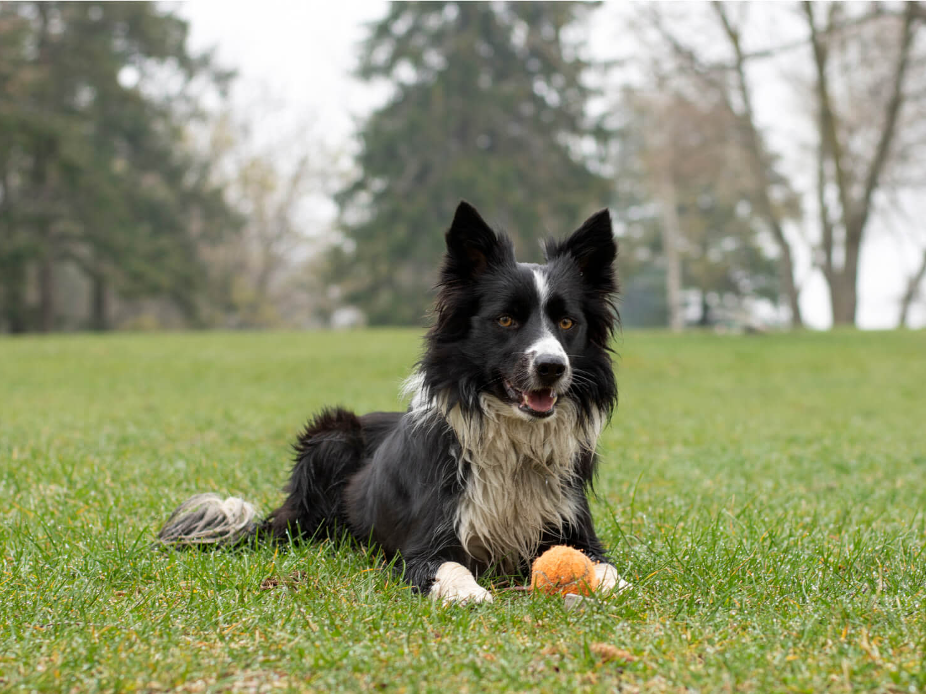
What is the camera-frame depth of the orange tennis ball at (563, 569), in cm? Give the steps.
Opposite edges: (531, 571), (595, 571)
Physical size parallel to the image plane ~ 25.6 cm
Size in pixels = 595 - 531 = 64 px
Focal length ~ 910 px
Distance from the camera = focal length * physical size / size in pixels = 910 * 25.6 / 64 = 364.0 cm
